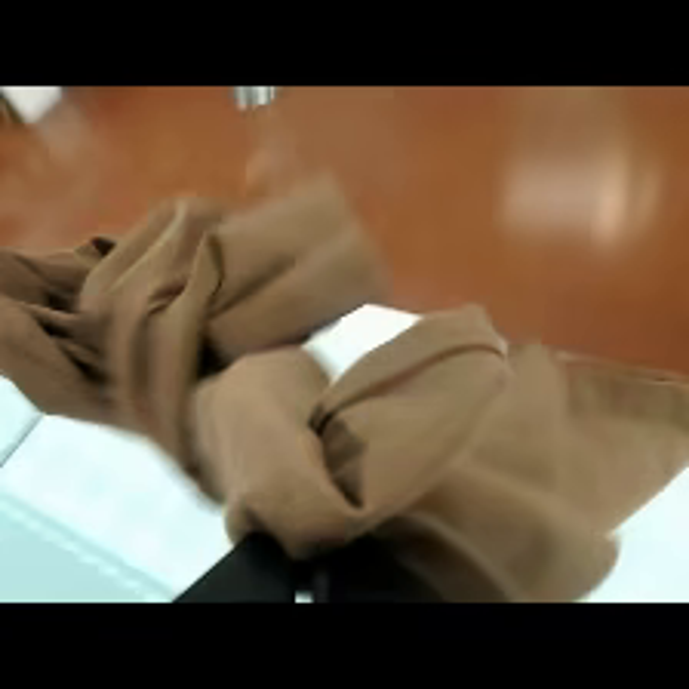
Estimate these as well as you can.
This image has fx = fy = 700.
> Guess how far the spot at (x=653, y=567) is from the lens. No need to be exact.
58 centimeters
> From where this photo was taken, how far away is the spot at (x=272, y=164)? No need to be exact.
105 centimeters
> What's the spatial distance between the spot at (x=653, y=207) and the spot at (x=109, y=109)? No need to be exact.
97 centimeters
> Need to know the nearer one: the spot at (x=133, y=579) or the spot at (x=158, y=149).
The spot at (x=133, y=579)
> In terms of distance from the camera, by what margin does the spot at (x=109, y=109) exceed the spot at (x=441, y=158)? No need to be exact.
39 centimeters
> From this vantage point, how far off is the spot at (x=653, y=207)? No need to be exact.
76 centimeters
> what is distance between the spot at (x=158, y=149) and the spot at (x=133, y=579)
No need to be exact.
75 centimeters
